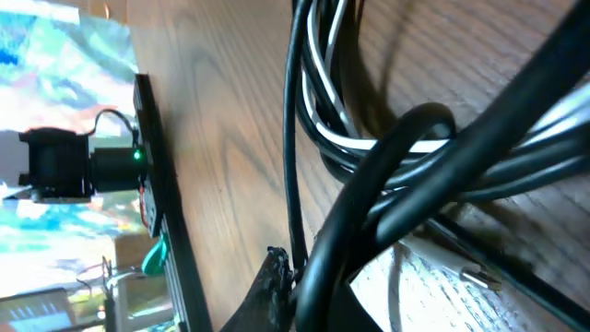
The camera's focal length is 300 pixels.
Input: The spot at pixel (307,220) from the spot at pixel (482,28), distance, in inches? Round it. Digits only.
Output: 4
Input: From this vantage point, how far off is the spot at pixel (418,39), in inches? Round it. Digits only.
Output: 4
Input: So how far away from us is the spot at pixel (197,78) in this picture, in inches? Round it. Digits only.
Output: 12
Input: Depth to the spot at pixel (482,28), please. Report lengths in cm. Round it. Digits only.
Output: 8
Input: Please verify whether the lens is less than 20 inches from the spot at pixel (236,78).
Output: yep
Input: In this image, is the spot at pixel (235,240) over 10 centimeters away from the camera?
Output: yep
